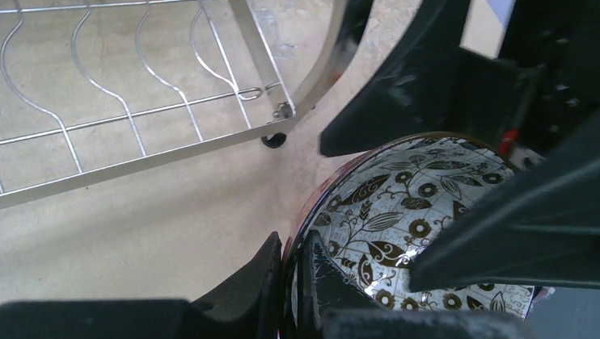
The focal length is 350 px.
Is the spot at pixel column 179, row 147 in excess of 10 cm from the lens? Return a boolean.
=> True
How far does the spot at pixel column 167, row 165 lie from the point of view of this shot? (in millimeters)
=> 282 mm
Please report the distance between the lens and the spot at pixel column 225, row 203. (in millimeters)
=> 292 mm
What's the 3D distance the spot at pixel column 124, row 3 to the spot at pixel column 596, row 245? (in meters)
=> 0.351 m
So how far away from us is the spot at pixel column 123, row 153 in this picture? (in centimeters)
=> 27.2 cm
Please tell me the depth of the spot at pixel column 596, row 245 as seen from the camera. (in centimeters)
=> 11.6 cm
